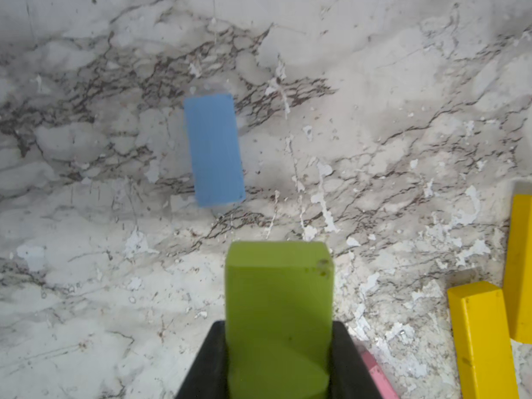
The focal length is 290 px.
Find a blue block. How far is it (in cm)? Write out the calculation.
Position in the image: (208, 111)
Edges: (190, 153), (238, 146)
Apparent size = √((238 - 190)² + (153 - 146)²) = 49 px
Real size ≈ 2.8 cm
Depth = focal length × real size / apparent size = 290 × 2.8 / 49 = 16.6 cm
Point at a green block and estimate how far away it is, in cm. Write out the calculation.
Position in the image: (277, 274)
Edges: (225, 332), (331, 332)
Apparent size = 331 - 225 = 106 px
Real size ≈ 2.9 cm
Depth = focal length × real size / apparent size = 290 × 2.9 / 106 = 7.9 cm
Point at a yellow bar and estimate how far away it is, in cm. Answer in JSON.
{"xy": [476, 301], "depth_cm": 18.7}
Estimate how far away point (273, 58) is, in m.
0.192
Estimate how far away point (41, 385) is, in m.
0.172
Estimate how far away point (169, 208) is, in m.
0.182
